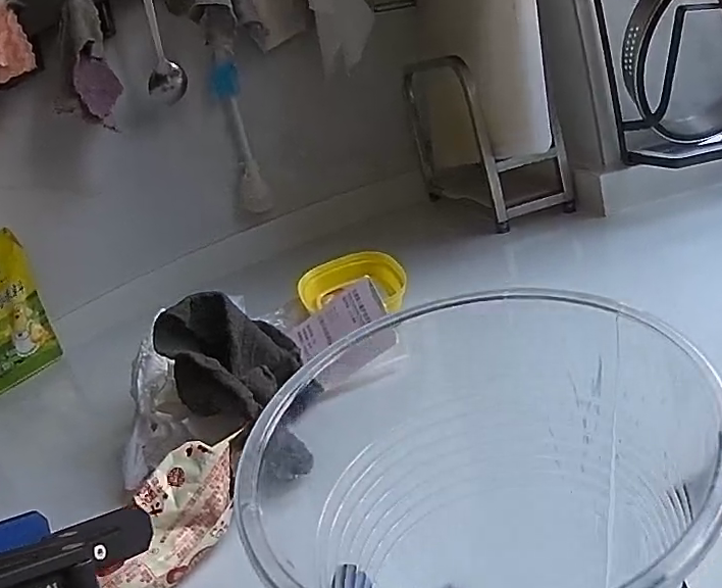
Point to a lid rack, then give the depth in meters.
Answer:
(675, 152), 0.485 meters

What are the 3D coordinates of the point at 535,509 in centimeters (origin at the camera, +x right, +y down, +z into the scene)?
(3.5, 4.4, 11.9)

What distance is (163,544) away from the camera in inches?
10.11

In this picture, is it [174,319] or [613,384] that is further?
[174,319]

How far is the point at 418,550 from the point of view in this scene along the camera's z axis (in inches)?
4.66

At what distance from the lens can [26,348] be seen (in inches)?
27.18

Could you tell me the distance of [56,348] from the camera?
0.702 m

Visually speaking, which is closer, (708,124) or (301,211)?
(708,124)

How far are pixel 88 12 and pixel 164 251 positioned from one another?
30.3cm

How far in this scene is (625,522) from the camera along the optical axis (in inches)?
4.16

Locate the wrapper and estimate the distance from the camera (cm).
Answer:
(176, 528), 26.2 cm

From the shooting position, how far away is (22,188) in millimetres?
680

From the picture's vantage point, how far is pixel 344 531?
108mm

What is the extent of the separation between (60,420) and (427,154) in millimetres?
494

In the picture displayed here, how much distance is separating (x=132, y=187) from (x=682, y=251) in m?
0.592

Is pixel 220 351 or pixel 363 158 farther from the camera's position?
pixel 363 158

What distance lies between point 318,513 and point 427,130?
2.166ft

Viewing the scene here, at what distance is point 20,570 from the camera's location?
15.2cm

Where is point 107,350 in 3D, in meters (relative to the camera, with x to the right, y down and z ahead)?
(-0.280, 0.048, 0.650)

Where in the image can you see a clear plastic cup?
(503,456)
